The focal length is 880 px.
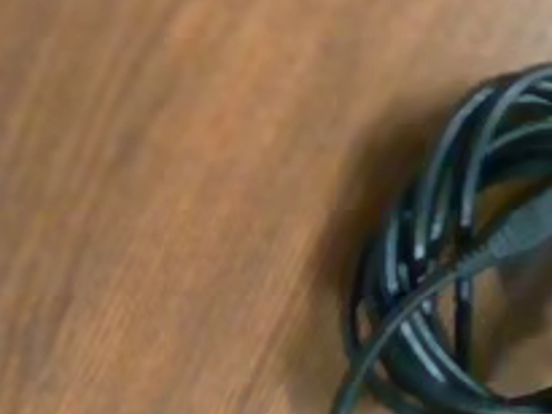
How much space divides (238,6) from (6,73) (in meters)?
0.074

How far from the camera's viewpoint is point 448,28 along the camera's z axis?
10.74 inches

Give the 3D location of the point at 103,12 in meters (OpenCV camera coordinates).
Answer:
(-0.053, -0.061, 0.273)

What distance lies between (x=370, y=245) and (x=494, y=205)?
0.041m

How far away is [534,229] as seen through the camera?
0.244m

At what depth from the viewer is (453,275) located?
24.5cm

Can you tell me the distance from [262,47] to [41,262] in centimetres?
9.6

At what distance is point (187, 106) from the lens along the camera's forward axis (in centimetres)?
27.4

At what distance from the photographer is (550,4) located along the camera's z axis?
0.893ft

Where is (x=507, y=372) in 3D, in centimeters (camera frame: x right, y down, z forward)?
(7.5, 5.3, 27.9)

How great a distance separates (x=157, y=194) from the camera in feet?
0.905

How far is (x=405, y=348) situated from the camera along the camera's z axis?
24.9cm

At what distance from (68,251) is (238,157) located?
2.36 inches

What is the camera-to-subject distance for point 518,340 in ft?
0.912

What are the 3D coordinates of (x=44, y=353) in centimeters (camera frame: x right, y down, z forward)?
(-7.1, 4.5, 27.9)

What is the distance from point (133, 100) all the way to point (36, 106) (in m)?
0.030

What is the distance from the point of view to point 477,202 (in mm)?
267

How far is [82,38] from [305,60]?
0.069 meters
